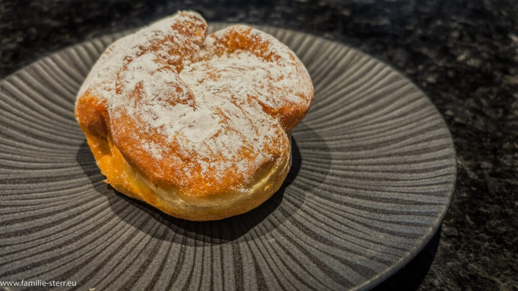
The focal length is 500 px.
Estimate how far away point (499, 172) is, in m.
0.266
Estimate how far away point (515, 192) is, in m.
0.254
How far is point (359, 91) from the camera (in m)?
0.296
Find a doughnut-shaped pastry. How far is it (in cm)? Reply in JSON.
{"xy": [193, 115], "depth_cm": 21.0}
